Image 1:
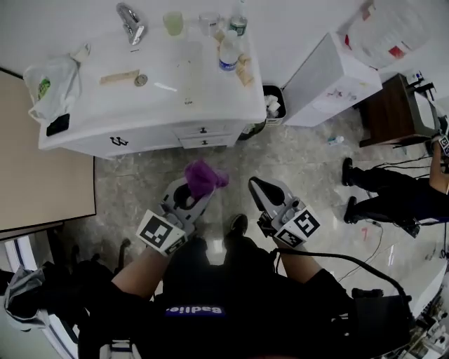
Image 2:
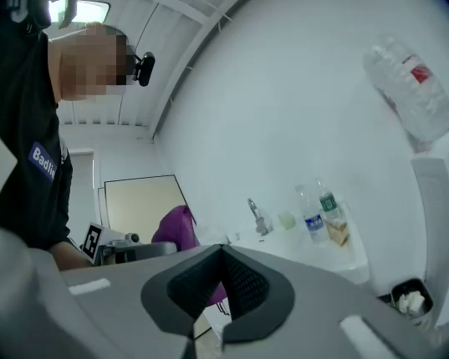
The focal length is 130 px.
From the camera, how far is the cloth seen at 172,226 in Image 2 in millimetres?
168mm
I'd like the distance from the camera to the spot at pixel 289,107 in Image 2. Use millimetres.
639mm
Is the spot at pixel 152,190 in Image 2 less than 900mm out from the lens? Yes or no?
no
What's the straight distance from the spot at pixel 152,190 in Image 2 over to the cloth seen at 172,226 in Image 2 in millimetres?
1473mm
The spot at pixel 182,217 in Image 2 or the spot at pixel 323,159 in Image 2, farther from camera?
the spot at pixel 323,159 in Image 2
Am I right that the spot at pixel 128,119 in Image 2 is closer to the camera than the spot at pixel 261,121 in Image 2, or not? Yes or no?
no
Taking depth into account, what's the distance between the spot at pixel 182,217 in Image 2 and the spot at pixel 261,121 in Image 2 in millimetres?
805mm
